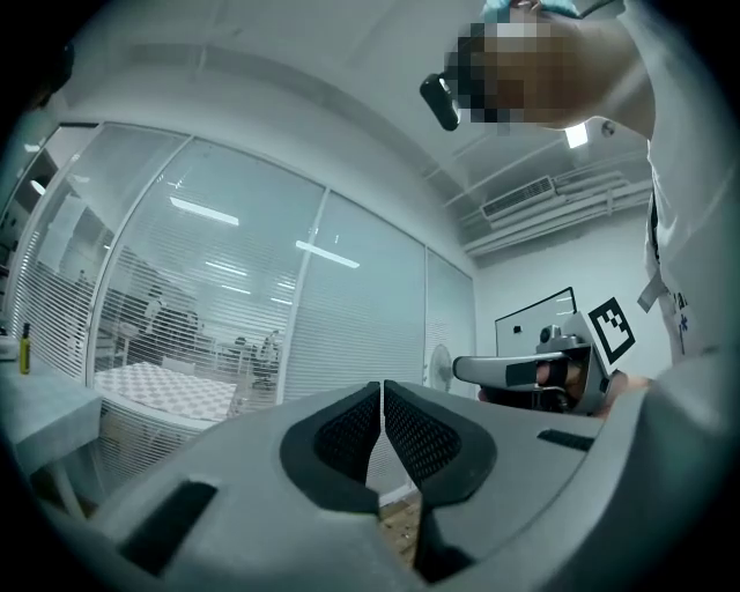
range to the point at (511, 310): 186.6cm
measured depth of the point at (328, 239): 109.2cm
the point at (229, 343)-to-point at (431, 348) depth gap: 80.3cm
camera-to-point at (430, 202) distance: 196.1cm
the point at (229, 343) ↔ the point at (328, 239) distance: 82.5cm
